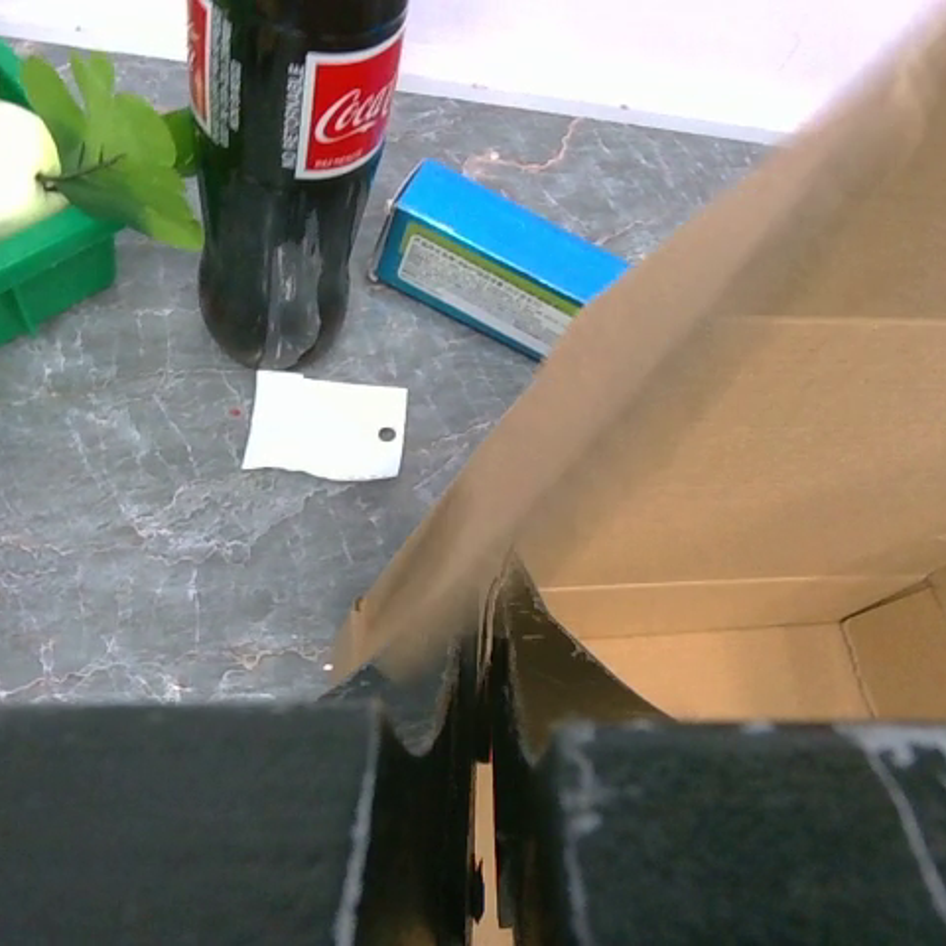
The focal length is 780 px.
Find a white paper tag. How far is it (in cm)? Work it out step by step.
Pixel: (324, 426)
Edge pixels: (250, 418), (403, 439)
Apparent span = sqrt((403 - 250)^2 + (439 - 418)^2) = 154 px
True span: about 6.7 cm
Depth = focal length * true span / apparent span = 780 * 6.7 / 154 = 33.9 cm
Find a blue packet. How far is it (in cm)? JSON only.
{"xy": [495, 253], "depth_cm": 35.3}
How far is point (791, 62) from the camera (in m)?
0.522
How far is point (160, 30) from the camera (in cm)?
41.5
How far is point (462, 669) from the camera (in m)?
0.091
